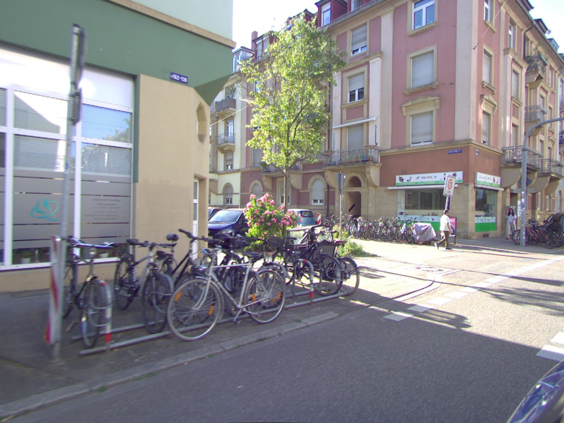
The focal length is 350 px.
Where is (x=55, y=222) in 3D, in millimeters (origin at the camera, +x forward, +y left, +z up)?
(6124, 4062, -192)

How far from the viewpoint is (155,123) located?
7.10 meters

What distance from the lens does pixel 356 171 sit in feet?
76.8

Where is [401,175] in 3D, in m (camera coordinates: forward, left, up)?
(21.25, -7.12, 2.08)

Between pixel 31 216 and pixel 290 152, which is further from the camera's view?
pixel 290 152

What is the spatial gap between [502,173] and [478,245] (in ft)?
27.9

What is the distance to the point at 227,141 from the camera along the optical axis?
33637mm

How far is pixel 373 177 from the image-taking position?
21.9 meters

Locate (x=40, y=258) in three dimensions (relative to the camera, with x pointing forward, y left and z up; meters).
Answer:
(6.02, 4.27, -0.79)

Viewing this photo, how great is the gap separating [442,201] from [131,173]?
24958 mm

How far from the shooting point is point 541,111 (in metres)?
26.4

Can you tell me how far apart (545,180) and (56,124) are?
3053 cm

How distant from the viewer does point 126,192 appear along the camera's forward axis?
22.8ft

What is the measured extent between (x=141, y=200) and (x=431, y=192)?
73.2 feet

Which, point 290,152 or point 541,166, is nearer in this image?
point 290,152

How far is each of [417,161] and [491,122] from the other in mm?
4523

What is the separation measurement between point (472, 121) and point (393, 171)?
491cm

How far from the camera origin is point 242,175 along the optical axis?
110 feet

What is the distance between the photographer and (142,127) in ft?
22.7

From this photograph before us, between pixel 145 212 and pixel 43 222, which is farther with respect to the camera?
pixel 145 212

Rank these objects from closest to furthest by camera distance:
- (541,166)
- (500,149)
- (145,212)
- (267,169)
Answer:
(145,212) < (500,149) < (541,166) < (267,169)

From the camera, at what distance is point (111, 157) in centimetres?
678

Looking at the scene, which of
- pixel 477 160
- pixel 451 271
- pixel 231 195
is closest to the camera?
pixel 451 271
